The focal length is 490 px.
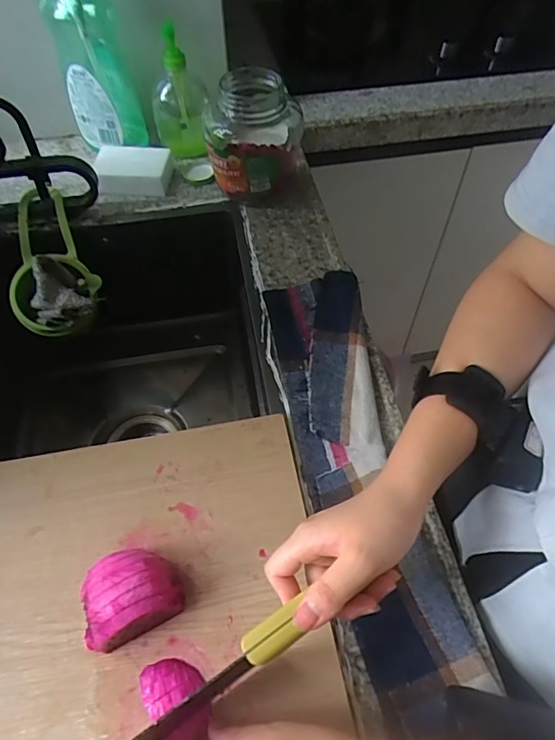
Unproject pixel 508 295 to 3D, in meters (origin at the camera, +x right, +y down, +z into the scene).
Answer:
(0.171, -0.055, 0.361)

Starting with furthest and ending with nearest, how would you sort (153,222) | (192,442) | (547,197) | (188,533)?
(153,222) → (192,442) → (188,533) → (547,197)

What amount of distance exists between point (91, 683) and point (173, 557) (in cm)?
10.0

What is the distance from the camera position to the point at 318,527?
319 millimetres

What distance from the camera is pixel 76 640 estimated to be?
0.371 metres

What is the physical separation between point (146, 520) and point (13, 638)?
12.6cm

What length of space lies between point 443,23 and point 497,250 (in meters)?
0.539

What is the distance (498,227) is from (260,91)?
2.412 ft

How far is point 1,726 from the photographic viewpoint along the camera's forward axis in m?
0.341

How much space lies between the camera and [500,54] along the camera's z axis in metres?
0.948

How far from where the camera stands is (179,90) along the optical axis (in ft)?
2.292

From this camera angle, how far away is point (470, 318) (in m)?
0.369

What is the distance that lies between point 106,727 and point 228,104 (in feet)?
2.039

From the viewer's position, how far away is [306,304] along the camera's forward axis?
1.854 ft

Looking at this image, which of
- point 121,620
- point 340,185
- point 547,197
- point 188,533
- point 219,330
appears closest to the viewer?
point 547,197

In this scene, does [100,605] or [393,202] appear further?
[393,202]

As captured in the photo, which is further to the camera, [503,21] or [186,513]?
[503,21]

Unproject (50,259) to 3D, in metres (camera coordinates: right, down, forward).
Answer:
(-0.303, -0.148, 0.653)

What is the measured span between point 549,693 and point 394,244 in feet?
3.009

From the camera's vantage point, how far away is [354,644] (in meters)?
0.372

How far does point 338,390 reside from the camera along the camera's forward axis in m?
0.496

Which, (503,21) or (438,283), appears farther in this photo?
(438,283)

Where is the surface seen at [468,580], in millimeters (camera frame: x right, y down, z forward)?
(156, 172, 400)
